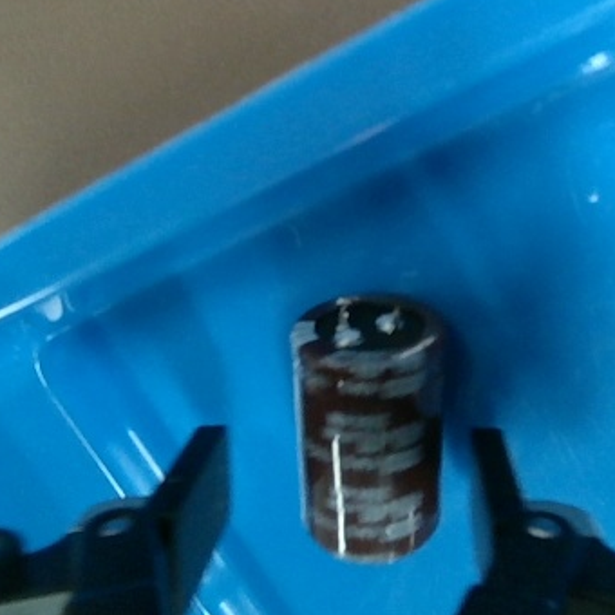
The estimated width of the capacitor is 1.1 inches.
The span of the capacitor along its longest direction is 2.1 inches.
The z-distance from the camera to the capacitor is 5.1 inches.
